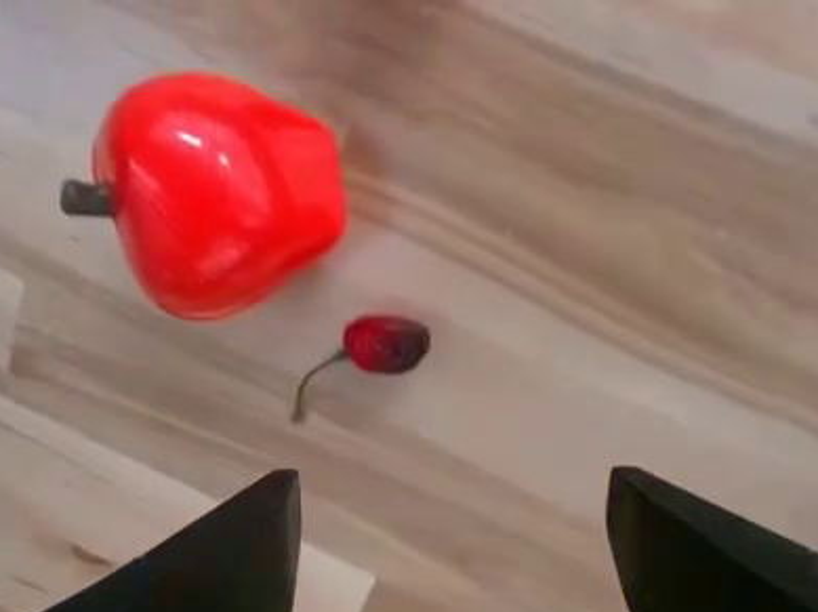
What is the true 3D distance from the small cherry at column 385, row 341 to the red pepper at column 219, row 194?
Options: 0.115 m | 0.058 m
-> 0.058 m
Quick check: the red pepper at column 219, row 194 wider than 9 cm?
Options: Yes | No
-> No
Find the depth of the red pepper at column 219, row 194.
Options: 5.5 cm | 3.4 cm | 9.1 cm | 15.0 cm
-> 15.0 cm
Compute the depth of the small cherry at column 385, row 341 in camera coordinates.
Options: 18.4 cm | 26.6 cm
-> 18.4 cm
